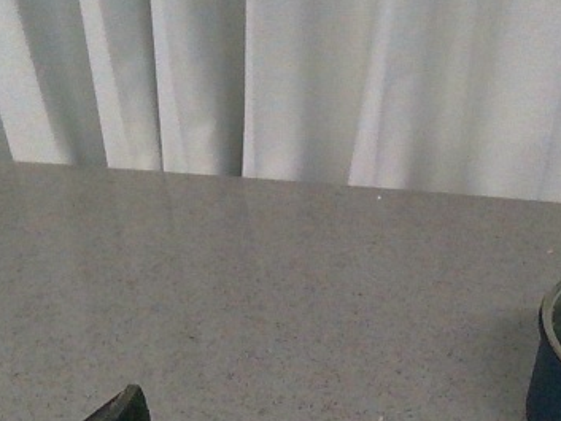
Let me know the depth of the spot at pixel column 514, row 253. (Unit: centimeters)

About 60.8 cm.

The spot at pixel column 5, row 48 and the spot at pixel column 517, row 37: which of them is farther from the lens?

The spot at pixel column 5, row 48 is more distant.

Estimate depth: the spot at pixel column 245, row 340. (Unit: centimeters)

49.4 cm or so.

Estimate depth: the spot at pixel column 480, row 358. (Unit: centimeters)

It's about 46.5 cm away.

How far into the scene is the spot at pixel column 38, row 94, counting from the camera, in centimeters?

Estimated at 77.2 cm.

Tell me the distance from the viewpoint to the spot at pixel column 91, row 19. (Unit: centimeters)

It's roughly 69.9 cm from the lens.

